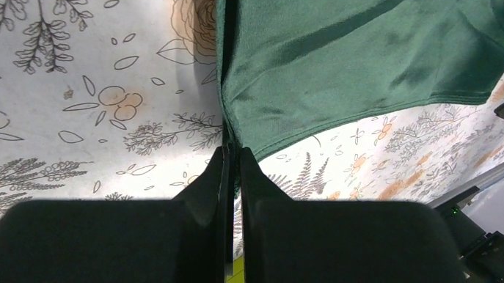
(1) How much farther forward along the approach axis is the dark green satin-like cloth napkin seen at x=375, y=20 than the fingertips?
Solution: around 5.4 cm
(2) For alignment with the dark green satin-like cloth napkin, what lateral step should the arm take?
Solution: right 7.0 cm
